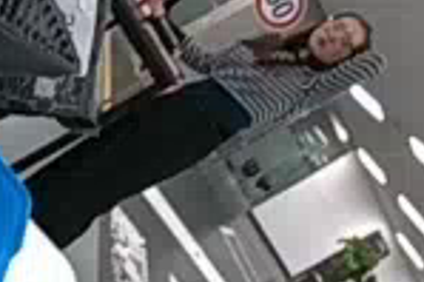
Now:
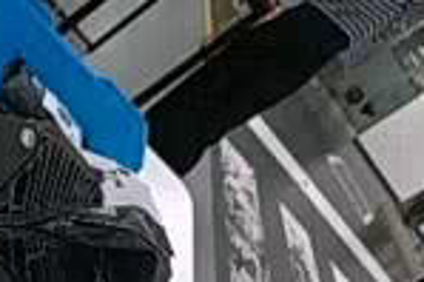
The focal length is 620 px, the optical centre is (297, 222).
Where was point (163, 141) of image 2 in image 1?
[45, 209]
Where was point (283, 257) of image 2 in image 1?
out of view
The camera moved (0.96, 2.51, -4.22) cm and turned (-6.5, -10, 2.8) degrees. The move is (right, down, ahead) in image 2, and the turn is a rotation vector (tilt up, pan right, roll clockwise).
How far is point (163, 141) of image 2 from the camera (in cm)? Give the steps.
Match in image 1: (45, 209)
Lens distortion: small
Corrected for the turn = (45, 209) rotated by (6.5, 10, -2.8) degrees = (161, 150)
Parallax in y = 150 - 141 = 9 px, too small to triangulate
Estimated depth ≈ 217.5 cm
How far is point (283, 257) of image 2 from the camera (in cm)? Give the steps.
Match in image 1: out of view, so can't triangulate
Estimated depth ≈ 394.1 cm
